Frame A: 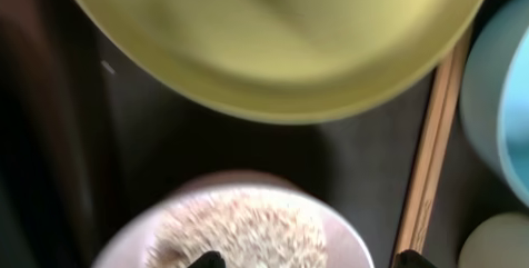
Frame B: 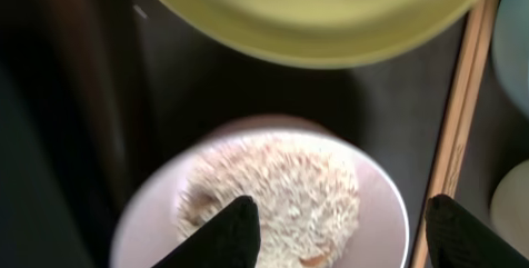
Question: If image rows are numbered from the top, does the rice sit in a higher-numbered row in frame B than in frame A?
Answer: no

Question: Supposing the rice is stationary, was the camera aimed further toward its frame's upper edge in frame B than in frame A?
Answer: no

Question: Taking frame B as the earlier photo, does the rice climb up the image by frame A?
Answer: no

